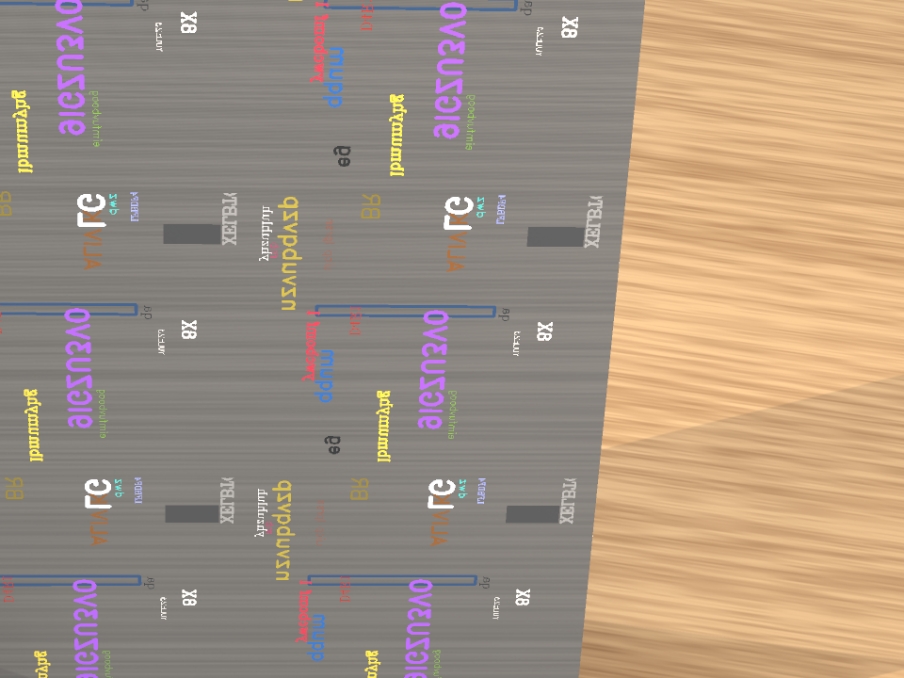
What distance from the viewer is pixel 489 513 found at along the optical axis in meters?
0.859

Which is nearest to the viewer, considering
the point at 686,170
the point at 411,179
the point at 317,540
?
the point at 411,179

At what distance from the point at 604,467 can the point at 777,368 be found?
0.267 ft

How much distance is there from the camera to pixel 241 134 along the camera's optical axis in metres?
0.781

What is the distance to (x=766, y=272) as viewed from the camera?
1.104 meters

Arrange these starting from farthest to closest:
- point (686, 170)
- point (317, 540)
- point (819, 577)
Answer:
point (686, 170)
point (819, 577)
point (317, 540)

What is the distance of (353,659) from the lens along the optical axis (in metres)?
0.888

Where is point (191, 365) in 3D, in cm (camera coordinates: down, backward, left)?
(0.7, -82.3, 6.7)

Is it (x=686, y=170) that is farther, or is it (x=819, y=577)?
(x=686, y=170)

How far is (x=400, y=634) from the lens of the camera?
2.898 feet

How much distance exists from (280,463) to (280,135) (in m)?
0.104

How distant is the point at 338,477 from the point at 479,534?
0.142 feet

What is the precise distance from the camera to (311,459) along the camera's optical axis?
844 mm

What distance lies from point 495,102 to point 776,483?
0.887 ft

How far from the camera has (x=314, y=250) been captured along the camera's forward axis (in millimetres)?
804

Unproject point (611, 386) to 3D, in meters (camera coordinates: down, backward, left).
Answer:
(0.016, -1.048, -0.052)

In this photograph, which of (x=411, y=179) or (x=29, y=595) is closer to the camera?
(x=411, y=179)

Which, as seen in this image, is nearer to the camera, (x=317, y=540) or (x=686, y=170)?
(x=317, y=540)

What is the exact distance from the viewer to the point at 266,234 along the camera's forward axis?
80.0cm

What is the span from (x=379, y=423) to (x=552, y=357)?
0.049m

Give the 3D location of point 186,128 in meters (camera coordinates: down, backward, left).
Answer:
(-0.051, -0.779, 0.065)

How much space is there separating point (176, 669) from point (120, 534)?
5.2 centimetres

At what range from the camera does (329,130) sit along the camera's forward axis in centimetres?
78.2
